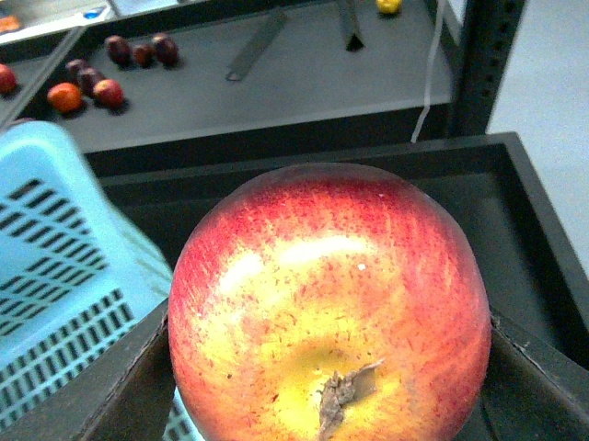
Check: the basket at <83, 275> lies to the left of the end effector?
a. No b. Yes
b
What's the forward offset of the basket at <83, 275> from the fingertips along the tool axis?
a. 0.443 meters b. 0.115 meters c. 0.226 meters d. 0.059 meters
c
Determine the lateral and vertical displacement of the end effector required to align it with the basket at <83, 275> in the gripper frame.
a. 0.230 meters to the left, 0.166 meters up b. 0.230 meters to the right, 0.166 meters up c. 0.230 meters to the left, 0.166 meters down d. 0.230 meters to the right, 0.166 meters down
c
